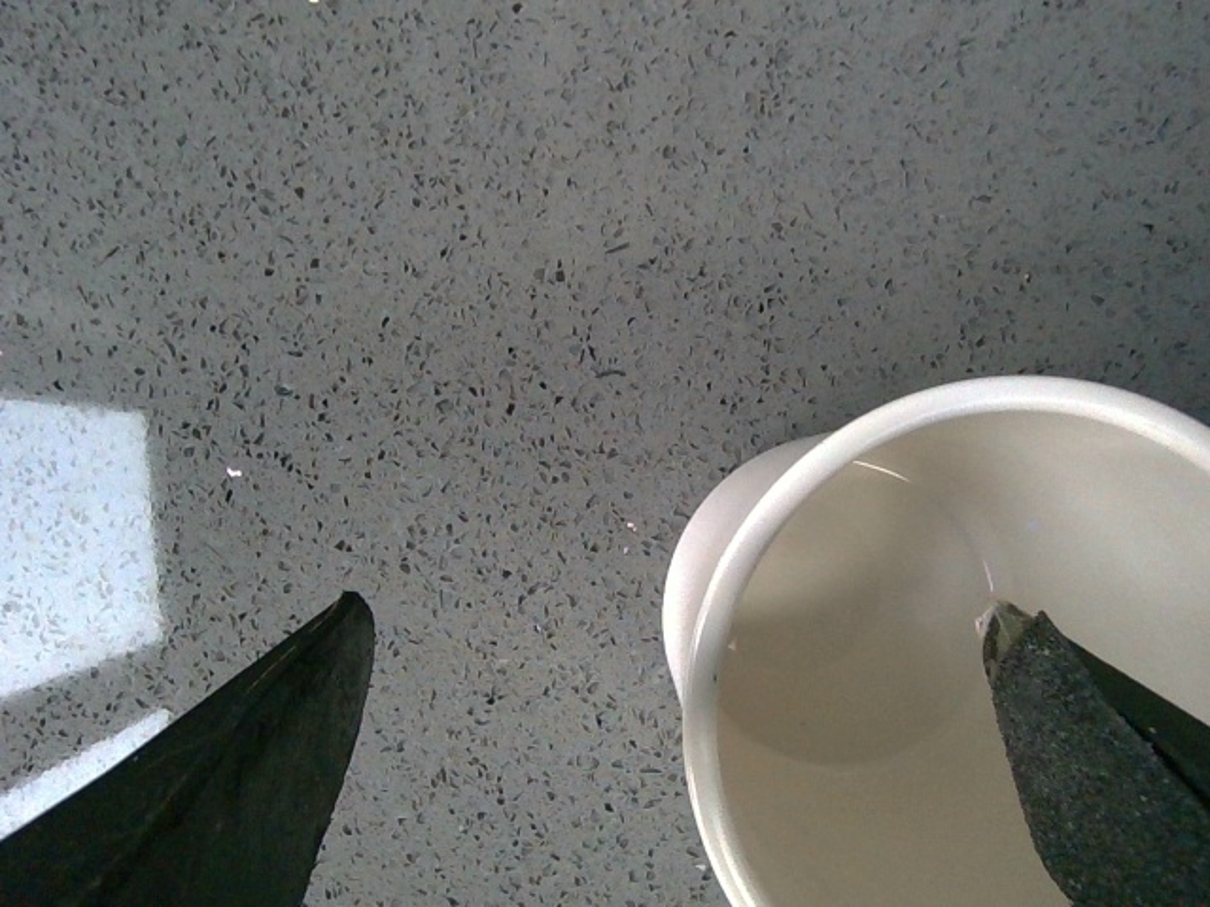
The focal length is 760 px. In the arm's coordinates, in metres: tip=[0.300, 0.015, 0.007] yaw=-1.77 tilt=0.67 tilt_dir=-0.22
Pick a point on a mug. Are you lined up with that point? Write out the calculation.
Mug: at (834, 575)
Going straight down, the gripper lands at: (669, 623)
Error right in the image: about 0.049 m
Error up in the image: about 0.008 m
Image right, in the arm's axes = (cos(yaw), sin(yaw)) = (cos(-1.77), sin(-1.77)) = (-0.198, -0.980)
Image up, in the arm's axes = (-sin(yaw), cos(yaw)) = (0.980, -0.198)
Move = error right * image right + error up * image up = 0.049 * (-0.198, -0.980) + 0.008 * (0.980, -0.198) = (-0.002, -0.050) m
Goal = tip + move = (0.300, 0.015) + (-0.002, -0.050) = (0.298, -0.035) m
Distance to move = sqrt((-0.002)^2 + (-0.050)^2) = 0.050 m
Lined up (within 0.02 m)? 0.050 >= 0.02, so no
